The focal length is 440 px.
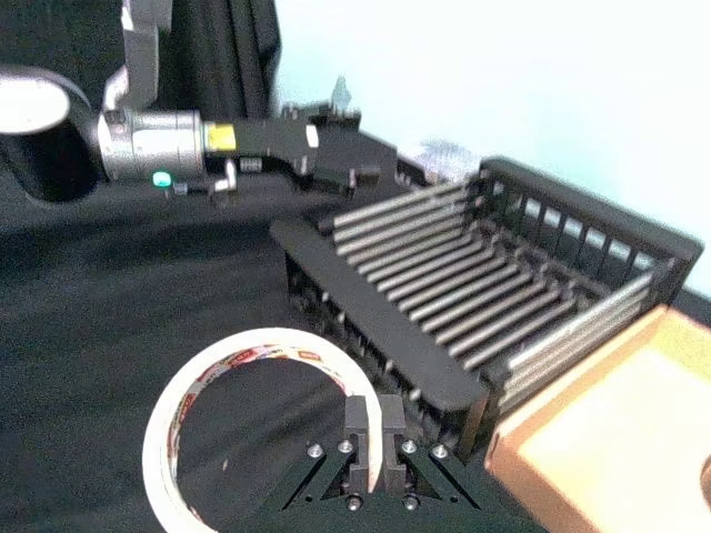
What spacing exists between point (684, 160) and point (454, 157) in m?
0.253

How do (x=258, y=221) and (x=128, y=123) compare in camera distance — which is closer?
(x=128, y=123)

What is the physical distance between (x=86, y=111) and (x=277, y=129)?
148mm

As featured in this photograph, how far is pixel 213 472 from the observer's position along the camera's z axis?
27.7 cm

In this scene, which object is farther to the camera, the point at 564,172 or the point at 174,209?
the point at 174,209

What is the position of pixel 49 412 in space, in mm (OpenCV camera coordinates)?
(-222, 100, 311)

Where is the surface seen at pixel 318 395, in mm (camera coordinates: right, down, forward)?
(-30, 92, 327)

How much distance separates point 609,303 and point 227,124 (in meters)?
0.335

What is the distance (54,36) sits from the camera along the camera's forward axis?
88.4cm

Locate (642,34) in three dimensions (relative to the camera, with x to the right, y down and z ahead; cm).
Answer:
(25.9, -21.8, 39.5)

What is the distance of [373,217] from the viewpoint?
0.435 metres

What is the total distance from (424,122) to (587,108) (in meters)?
0.262

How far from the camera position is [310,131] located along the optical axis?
1.290 ft

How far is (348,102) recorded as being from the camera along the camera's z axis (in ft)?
2.711

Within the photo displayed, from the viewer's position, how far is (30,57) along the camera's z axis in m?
0.887

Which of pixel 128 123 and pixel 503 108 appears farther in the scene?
pixel 503 108

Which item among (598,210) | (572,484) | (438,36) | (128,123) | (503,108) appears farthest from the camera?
(438,36)

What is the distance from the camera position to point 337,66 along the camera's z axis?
819 mm

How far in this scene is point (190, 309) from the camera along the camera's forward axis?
15.94 inches

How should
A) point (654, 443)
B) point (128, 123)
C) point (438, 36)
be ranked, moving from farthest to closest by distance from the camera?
point (438, 36), point (128, 123), point (654, 443)

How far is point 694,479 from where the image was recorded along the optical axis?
0.275 m

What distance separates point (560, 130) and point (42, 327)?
1.834ft

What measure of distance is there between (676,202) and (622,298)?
192mm
